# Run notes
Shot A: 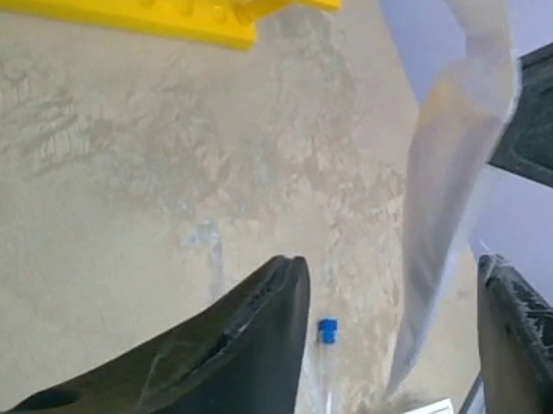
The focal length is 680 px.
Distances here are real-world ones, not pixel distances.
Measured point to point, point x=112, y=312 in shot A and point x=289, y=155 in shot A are 19.2 cm apart.
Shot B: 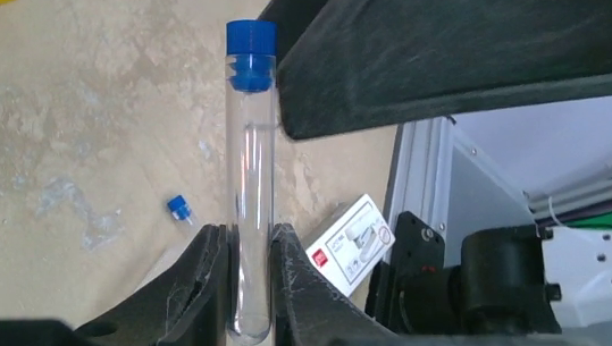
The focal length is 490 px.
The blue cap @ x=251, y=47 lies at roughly 11.6 cm from the camera.
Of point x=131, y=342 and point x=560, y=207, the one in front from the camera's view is point x=131, y=342.
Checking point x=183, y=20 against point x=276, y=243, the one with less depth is point x=276, y=243.
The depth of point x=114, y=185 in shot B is 33.8 cm.
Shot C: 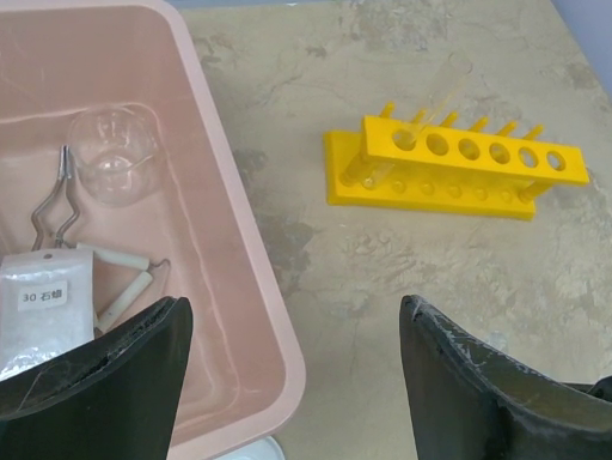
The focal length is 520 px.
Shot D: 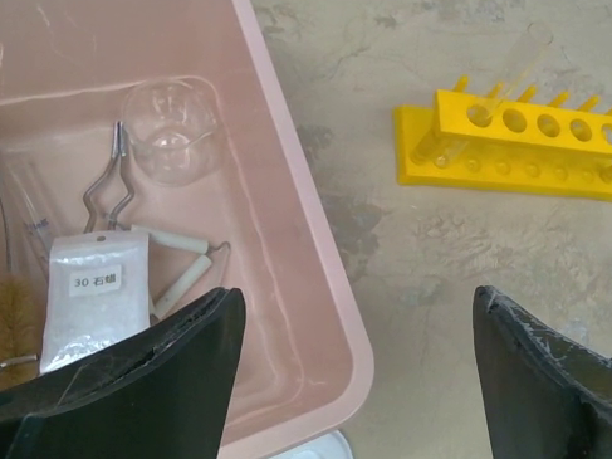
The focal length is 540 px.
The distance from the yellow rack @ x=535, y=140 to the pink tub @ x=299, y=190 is 22.1 cm.
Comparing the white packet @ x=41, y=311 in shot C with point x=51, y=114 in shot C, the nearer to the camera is the white packet @ x=41, y=311 in shot C.
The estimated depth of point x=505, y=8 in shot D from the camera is 58.0 cm.
